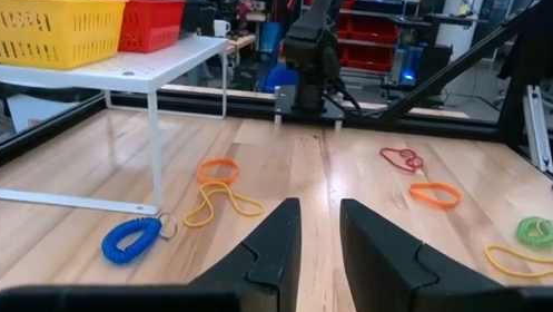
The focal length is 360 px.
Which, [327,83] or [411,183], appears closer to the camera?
[411,183]

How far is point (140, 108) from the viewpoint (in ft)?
2.161

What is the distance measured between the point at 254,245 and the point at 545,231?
0.420 metres

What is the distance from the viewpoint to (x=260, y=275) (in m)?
0.063

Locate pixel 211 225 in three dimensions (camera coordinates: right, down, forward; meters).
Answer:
(-0.063, 0.068, 0.354)

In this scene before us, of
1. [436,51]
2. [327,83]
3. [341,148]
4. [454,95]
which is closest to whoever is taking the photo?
[341,148]

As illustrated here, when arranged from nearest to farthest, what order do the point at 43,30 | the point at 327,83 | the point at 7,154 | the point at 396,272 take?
the point at 396,272, the point at 43,30, the point at 7,154, the point at 327,83

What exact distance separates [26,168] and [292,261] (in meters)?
0.464

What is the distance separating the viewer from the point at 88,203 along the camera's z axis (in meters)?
0.372

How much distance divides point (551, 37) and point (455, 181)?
30.2 centimetres

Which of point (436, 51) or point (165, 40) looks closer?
point (165, 40)

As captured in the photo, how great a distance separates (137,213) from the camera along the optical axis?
36.2cm

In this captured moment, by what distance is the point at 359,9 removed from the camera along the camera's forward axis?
3.591m

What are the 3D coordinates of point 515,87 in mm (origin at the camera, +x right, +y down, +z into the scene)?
(408, -117, 596)

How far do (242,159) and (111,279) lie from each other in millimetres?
245

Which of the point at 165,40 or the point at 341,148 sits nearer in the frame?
the point at 165,40

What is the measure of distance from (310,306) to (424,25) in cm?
374.7

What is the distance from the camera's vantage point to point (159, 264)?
0.982ft

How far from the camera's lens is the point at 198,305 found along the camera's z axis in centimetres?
3.5

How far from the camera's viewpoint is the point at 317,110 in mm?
640

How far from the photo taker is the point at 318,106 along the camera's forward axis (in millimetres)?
642

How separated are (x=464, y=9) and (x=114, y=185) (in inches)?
156.19

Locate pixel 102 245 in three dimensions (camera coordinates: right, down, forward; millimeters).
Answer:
(-144, 75, 304)
